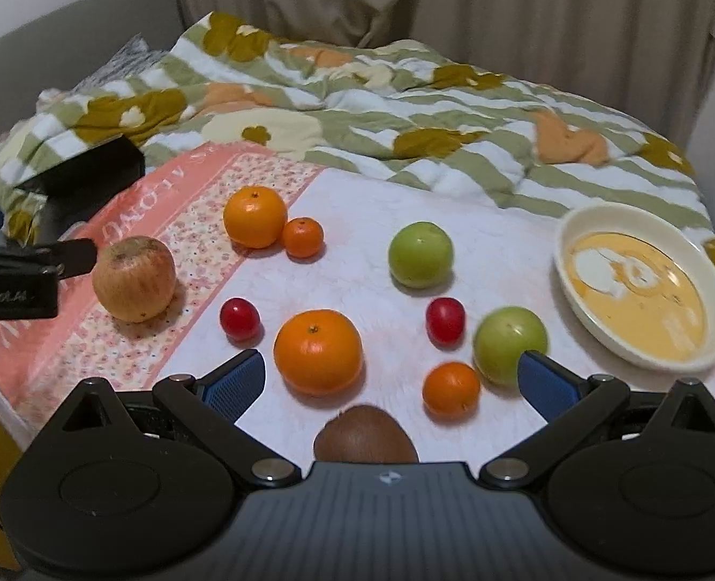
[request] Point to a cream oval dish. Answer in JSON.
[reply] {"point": [576, 261]}
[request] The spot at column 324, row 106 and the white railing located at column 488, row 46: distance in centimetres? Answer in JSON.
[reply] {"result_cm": null}
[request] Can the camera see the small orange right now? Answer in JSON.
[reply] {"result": true}
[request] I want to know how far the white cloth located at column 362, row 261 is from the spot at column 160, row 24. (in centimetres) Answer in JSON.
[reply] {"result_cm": 164}
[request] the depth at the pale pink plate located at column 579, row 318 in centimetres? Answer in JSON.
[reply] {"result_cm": null}
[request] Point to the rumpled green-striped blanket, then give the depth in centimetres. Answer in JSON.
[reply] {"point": [373, 106], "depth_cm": 90}
